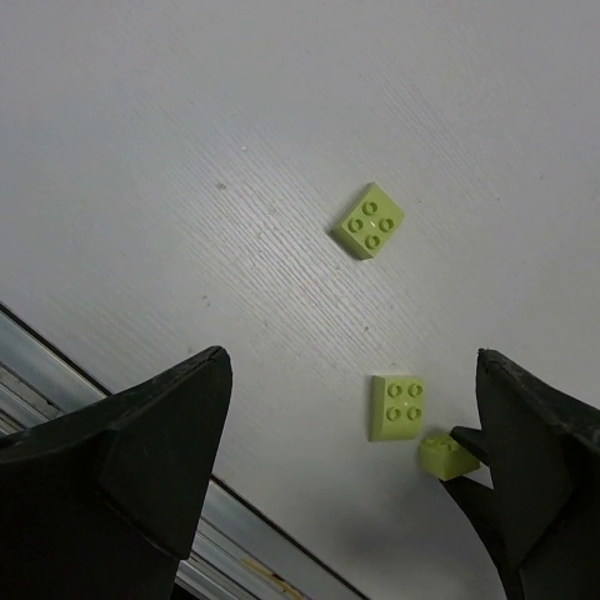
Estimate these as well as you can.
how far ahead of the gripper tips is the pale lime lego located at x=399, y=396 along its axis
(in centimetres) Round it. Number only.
8

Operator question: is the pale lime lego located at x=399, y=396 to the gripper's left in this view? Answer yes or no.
No.

